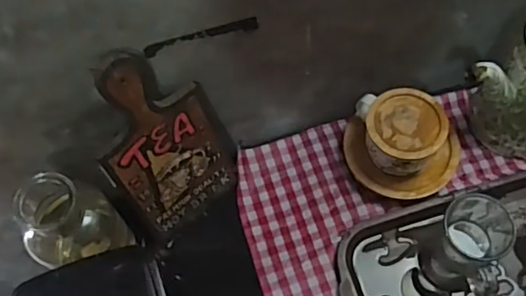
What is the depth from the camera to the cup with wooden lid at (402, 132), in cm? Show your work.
Opposite edges: (356, 115), (446, 115)
Real size across the line of sight ≈ 12.0 cm
Size in pixels = 446 − 356 = 90 px
Focal length ≈ 560 px
Depth = focal length × real size / size in pixels = 560 × 12.0 / 90 = 74.7 cm
